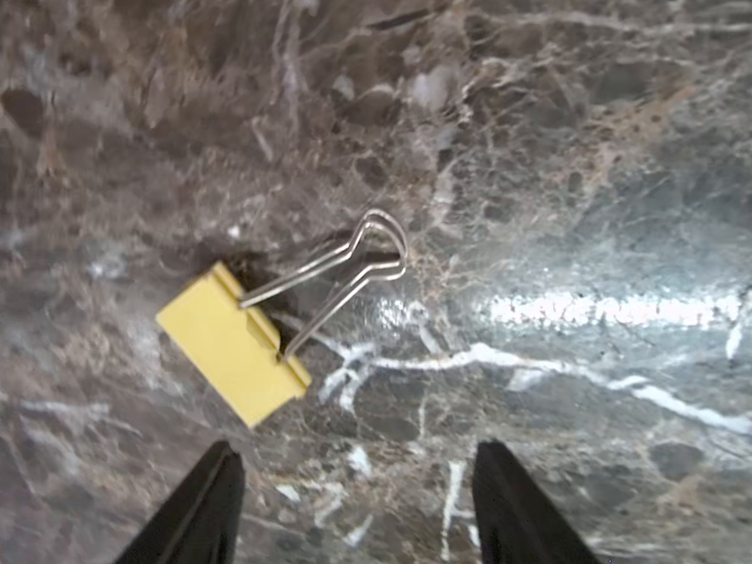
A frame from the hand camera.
The arm's lateral step to align the jaws with the stray yellow binder clip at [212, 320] is 1.9 inches to the left.
In the pointing direction, the distance still to close between the jaws and the stray yellow binder clip is 2.1 inches.
